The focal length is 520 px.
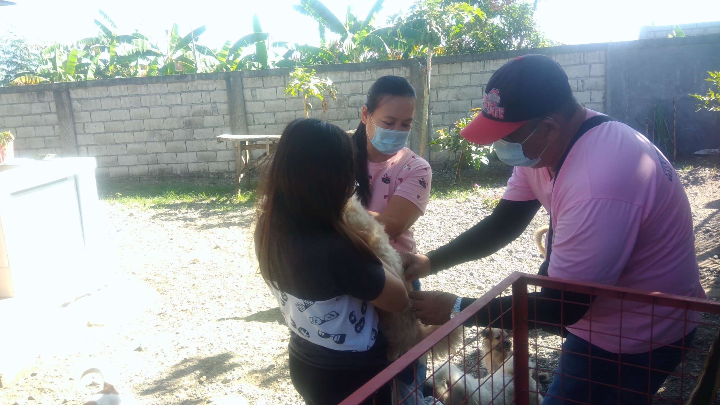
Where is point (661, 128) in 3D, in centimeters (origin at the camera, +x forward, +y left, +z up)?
(913, -531, 130)

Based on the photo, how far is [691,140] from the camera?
930 cm

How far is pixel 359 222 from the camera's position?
1764 millimetres

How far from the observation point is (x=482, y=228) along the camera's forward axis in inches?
85.6

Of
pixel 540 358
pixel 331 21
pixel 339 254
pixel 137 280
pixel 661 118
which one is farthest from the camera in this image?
pixel 331 21

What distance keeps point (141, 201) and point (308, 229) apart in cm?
799

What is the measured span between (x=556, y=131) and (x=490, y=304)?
0.59m

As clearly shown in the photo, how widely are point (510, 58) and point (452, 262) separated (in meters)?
7.74

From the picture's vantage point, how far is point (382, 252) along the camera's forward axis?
175 cm

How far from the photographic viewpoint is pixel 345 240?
5.02 ft

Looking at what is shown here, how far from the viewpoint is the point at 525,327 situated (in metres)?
1.70

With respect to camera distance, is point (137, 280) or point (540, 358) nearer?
point (540, 358)

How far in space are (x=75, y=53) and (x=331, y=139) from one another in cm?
1431

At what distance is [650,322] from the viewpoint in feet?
5.00

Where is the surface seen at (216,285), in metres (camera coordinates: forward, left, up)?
(5.08, 1.41, -0.81)

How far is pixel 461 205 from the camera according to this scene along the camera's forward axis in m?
7.45

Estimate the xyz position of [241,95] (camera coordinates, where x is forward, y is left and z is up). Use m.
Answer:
(9.83, 2.24, 2.03)

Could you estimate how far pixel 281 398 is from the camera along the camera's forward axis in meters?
3.10

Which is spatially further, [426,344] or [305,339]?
[305,339]

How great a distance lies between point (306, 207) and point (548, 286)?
76 cm

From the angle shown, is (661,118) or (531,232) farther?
(661,118)

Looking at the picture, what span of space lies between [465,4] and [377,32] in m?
5.13

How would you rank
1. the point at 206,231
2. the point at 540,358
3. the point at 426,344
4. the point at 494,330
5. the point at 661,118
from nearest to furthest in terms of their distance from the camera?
the point at 426,344, the point at 494,330, the point at 540,358, the point at 206,231, the point at 661,118
